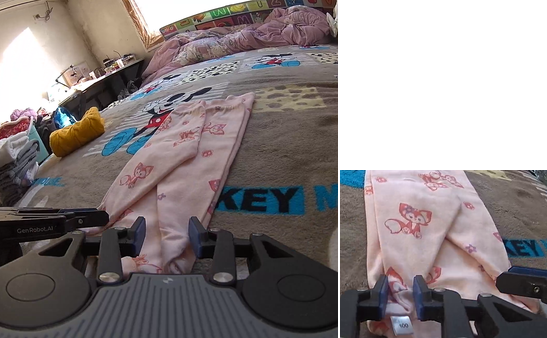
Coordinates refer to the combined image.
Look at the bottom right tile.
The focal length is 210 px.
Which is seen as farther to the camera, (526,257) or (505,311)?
(526,257)

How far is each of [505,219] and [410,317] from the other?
21.8 cm

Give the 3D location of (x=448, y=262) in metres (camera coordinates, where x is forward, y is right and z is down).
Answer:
(0.200, 0.005, 0.008)

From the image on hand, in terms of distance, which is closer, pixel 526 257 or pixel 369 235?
pixel 369 235

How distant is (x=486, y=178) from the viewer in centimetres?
39.8

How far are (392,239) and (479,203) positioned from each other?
0.492 ft

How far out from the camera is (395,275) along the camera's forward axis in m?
0.163

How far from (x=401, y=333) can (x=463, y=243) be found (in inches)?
4.67

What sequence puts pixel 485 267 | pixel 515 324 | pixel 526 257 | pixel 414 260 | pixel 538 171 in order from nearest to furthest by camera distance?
1. pixel 515 324
2. pixel 414 260
3. pixel 485 267
4. pixel 526 257
5. pixel 538 171

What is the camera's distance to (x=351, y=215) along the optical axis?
19.5 centimetres

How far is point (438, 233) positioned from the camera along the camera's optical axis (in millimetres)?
210

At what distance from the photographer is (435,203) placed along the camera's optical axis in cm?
23.2

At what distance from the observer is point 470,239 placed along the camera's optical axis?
0.739ft

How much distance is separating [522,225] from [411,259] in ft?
0.684

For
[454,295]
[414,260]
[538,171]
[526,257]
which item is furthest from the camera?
[538,171]

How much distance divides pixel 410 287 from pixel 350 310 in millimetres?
88

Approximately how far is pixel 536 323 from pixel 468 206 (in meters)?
0.216

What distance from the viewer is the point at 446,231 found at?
8.53 inches

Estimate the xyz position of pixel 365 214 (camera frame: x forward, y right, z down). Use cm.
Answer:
(20.5, -8.0, -4.0)

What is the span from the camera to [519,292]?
170mm

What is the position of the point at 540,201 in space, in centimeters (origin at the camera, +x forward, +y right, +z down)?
(41.8, 21.6, -10.5)

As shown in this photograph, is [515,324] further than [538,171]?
No

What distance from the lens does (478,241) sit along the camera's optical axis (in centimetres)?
22.7
